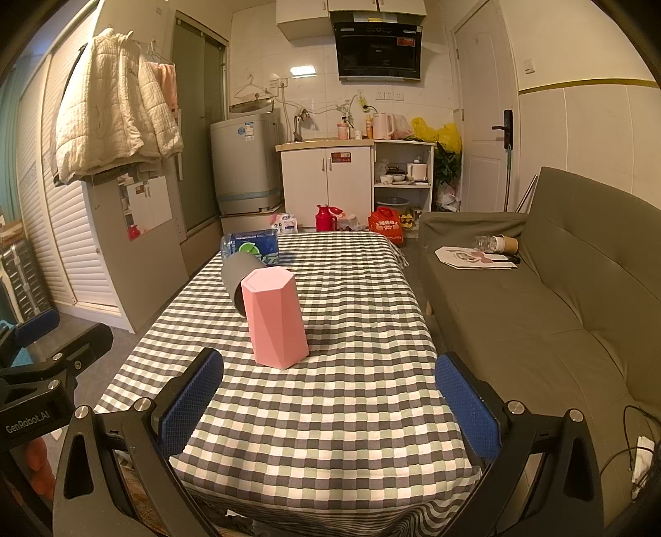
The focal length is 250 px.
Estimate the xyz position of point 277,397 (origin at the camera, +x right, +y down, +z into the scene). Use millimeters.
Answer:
(-52, 117, 226)

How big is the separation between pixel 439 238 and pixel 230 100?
2.324 meters

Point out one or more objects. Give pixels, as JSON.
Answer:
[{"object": "grey sofa", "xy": [557, 297]}]

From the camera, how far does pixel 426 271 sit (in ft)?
3.288

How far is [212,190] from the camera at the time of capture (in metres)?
1.906

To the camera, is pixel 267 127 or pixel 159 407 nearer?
pixel 159 407

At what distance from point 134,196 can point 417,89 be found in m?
2.330

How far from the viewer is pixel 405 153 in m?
1.916

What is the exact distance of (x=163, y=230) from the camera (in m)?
1.298

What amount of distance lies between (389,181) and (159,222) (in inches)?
68.13

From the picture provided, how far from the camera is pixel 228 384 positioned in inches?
9.41

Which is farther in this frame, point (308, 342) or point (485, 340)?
point (485, 340)

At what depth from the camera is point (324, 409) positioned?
0.212 m

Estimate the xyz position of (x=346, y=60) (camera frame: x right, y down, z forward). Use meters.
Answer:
(0.136, -1.863, 1.598)

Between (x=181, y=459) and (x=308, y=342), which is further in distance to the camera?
(x=308, y=342)

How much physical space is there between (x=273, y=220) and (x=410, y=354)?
185.5 cm

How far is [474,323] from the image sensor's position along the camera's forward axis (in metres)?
0.604

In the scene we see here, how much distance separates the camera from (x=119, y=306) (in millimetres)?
973
